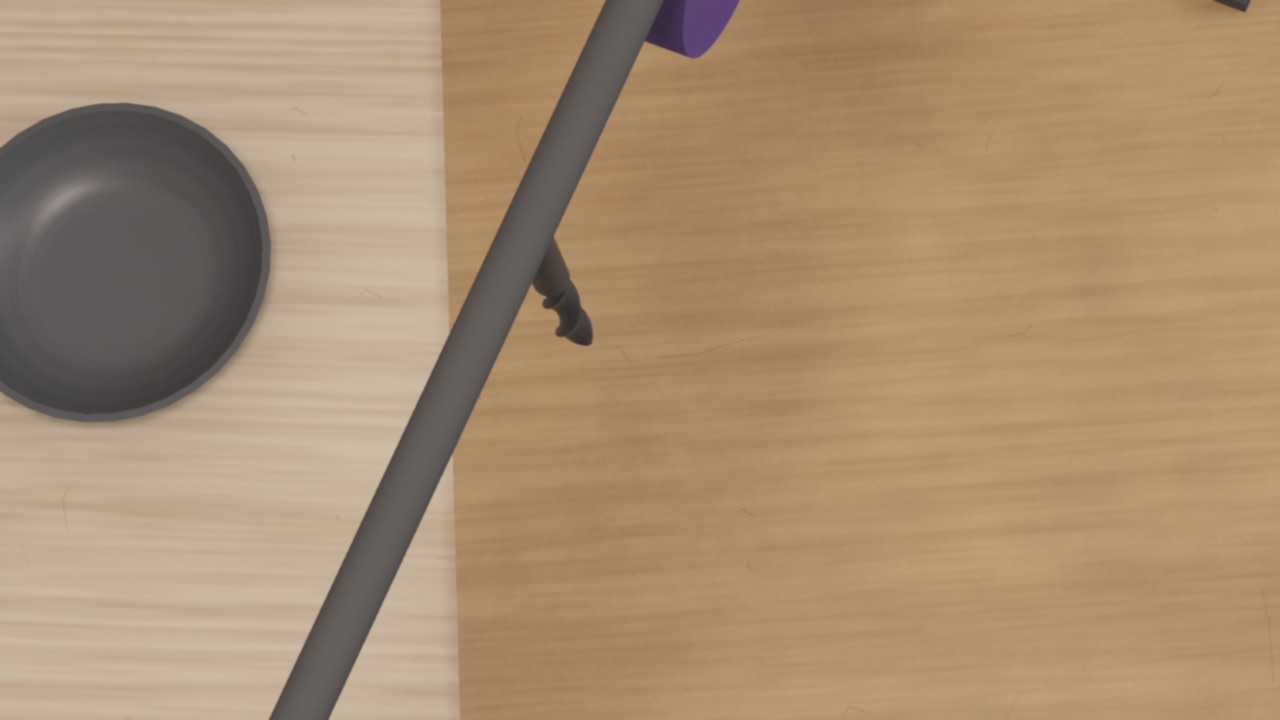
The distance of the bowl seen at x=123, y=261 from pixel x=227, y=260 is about 0.04 m.
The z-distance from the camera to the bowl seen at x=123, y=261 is 1.79 m.
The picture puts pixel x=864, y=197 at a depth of 1.77 m.
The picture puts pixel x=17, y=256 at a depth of 1.80 m.
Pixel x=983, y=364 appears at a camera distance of 1.75 m.
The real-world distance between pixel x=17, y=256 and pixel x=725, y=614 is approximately 0.29 m.
